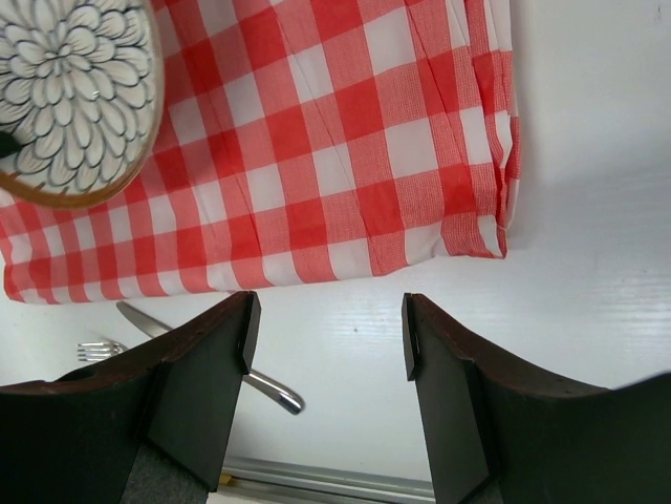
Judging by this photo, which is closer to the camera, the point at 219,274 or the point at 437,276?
the point at 437,276

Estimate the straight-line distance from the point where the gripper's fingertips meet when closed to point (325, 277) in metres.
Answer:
0.140

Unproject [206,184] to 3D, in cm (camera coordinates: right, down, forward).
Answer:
(-10.9, -5.1, 32.2)

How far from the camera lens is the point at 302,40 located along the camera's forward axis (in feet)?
0.870

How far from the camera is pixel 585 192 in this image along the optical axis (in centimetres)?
22.9

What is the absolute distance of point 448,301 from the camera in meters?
0.281

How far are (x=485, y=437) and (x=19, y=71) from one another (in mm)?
379

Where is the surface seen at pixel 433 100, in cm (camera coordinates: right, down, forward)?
(5.2, -8.7, 24.0)

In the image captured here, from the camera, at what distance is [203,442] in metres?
0.101

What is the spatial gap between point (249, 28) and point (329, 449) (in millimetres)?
344

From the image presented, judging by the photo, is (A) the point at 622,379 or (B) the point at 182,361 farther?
(A) the point at 622,379

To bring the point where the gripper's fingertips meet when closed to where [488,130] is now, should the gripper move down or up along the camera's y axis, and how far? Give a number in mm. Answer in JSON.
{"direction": "up", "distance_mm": 84}

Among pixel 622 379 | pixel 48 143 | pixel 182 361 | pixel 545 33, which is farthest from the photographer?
pixel 48 143

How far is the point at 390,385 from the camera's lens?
0.320 meters

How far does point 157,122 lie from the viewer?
27.2 centimetres

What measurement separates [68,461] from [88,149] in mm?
302

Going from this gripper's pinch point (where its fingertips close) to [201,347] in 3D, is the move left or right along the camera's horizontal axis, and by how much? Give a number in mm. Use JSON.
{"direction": "left", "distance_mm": 29}

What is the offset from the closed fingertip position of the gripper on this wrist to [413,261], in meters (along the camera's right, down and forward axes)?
(0.048, -0.011, 0.106)

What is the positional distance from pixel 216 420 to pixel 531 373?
0.081 m

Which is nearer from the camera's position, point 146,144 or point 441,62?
point 441,62

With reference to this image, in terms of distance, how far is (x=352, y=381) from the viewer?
33.3 cm

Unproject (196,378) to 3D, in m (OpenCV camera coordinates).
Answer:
(-0.035, 0.030, 0.097)

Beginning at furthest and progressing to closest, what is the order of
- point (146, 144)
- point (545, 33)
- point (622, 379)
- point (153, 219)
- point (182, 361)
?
1. point (153, 219)
2. point (146, 144)
3. point (622, 379)
4. point (545, 33)
5. point (182, 361)

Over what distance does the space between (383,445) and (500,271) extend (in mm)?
181

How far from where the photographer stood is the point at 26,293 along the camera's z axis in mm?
453

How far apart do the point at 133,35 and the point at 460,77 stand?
20.7 centimetres

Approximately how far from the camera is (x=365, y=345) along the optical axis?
1.046ft
